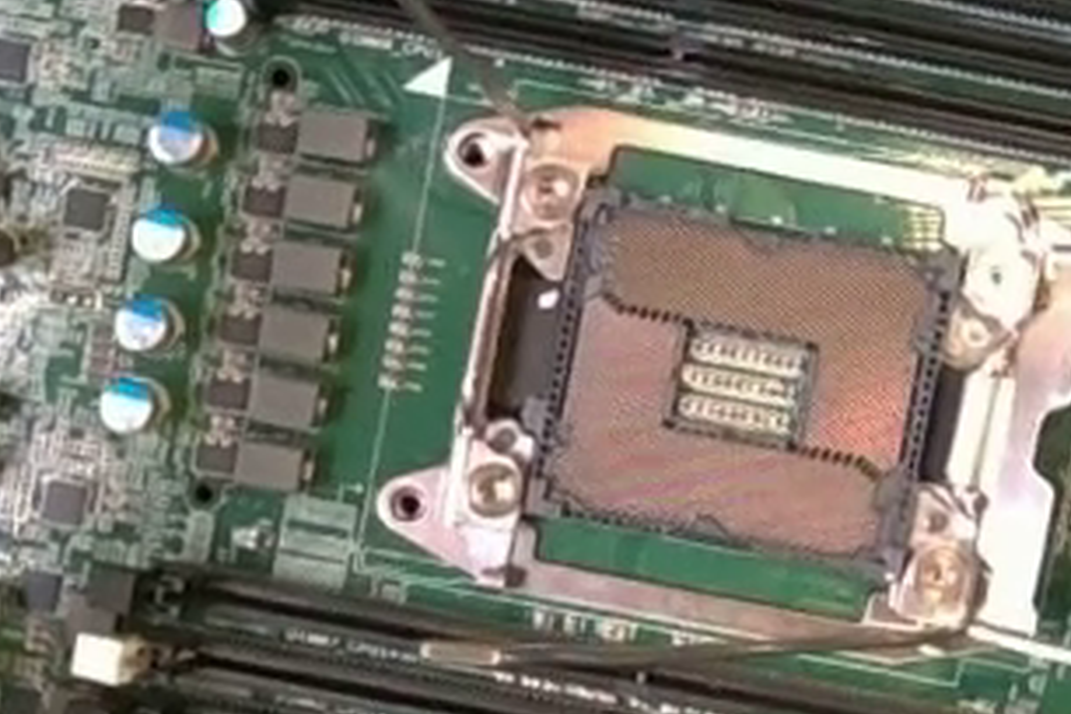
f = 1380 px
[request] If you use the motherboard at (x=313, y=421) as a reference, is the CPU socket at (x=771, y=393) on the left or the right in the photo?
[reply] right
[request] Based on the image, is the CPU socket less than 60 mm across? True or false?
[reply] false
